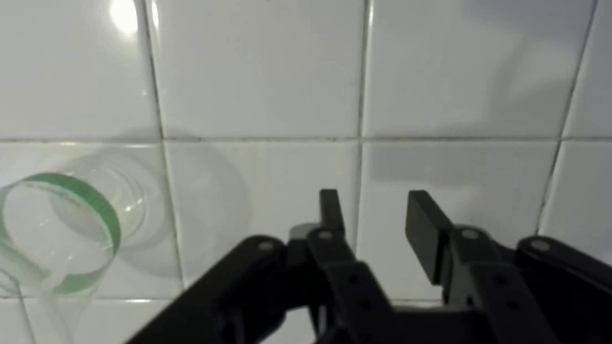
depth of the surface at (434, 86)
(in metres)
0.22 metres.
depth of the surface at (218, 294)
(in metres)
0.10 metres.
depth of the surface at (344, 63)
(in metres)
0.21 metres.
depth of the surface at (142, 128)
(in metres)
0.23 metres.
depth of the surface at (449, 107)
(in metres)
0.22 metres.
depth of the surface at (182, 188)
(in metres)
0.24 metres.
